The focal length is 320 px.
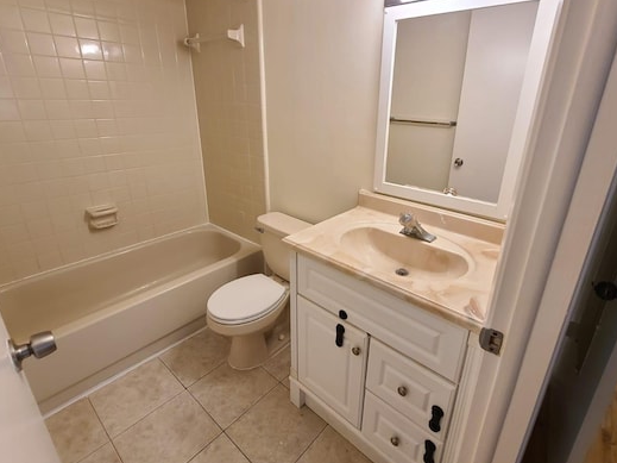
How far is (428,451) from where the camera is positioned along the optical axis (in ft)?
3.37

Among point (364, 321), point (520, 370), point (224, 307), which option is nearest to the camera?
point (520, 370)

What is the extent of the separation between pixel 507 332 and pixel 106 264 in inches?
95.3

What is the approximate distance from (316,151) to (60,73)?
1503 mm

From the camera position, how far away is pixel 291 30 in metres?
1.59

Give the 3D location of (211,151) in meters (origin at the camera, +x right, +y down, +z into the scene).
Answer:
(-0.72, -0.61, 2.42)

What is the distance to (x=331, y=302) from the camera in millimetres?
1189

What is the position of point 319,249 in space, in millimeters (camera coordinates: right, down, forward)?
(45, 61, 1150)

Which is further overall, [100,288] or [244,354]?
[100,288]

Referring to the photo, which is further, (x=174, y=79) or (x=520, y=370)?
(x=174, y=79)

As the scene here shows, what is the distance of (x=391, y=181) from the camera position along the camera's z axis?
145cm

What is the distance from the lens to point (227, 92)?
81.5 inches

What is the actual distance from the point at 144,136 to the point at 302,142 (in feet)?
3.89

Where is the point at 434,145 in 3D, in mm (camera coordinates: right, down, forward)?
(551, -374, 1312)

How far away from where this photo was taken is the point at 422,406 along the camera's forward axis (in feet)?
3.30

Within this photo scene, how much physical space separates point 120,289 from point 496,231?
2.38 metres

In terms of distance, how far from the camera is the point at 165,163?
7.80 ft

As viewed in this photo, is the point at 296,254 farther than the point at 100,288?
No

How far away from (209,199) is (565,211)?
2.49 metres

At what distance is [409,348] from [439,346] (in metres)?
0.11

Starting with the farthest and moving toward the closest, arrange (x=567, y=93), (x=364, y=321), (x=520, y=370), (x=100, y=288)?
1. (x=100, y=288)
2. (x=364, y=321)
3. (x=520, y=370)
4. (x=567, y=93)

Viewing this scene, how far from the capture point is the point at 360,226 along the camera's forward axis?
4.46 ft

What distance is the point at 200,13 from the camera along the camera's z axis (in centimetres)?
205
